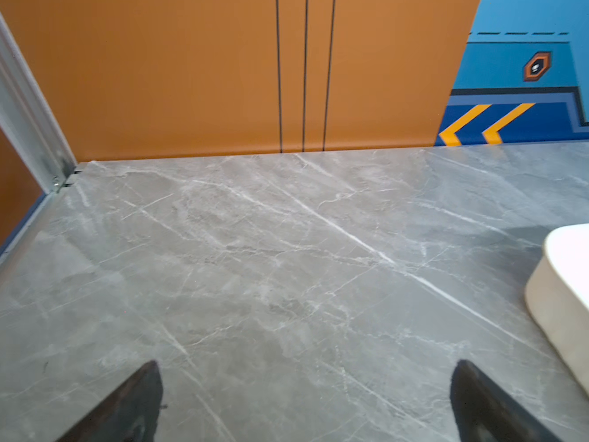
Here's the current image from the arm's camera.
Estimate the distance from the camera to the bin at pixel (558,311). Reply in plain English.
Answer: The bin at pixel (558,311) has a depth from the camera of 236 millimeters.
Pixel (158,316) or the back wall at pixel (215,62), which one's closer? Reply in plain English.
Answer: Checking the back wall at pixel (215,62) against pixel (158,316), the one with less depth is pixel (158,316).
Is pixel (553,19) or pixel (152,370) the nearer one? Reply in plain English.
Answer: For pixel (553,19) versus pixel (152,370), closer to the camera is pixel (152,370).
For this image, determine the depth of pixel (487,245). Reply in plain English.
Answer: The camera depth at pixel (487,245) is 336 millimeters.
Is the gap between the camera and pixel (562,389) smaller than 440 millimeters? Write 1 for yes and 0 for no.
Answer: 1
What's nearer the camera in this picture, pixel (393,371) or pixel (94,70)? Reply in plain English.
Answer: In the depth comparison of pixel (393,371) and pixel (94,70), the closer one is pixel (393,371).
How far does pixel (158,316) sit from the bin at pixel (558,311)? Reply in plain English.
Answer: Going straight from the bin at pixel (558,311) to pixel (158,316) covers 342 millimeters.
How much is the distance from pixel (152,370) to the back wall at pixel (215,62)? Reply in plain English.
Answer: The back wall at pixel (215,62) lies at a distance from pixel (152,370) of about 407 millimeters.
